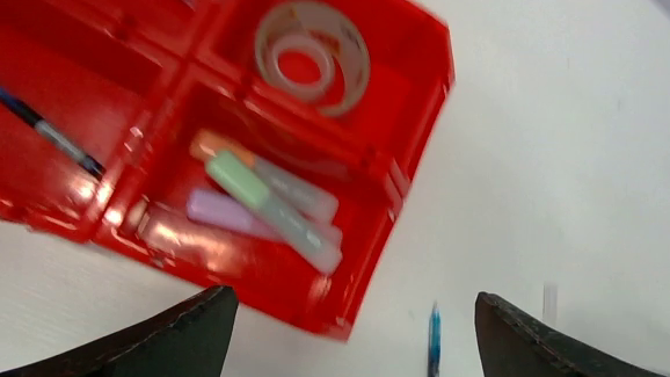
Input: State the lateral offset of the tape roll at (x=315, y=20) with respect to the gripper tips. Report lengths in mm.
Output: Left by 38 millimeters
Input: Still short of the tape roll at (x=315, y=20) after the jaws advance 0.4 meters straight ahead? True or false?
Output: False
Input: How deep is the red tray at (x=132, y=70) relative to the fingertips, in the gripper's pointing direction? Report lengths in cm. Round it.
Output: 18 centimeters
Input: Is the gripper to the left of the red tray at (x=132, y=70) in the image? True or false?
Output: False
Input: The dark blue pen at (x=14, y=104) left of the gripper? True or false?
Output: True
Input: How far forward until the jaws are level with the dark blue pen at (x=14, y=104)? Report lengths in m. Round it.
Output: 0.17 meters
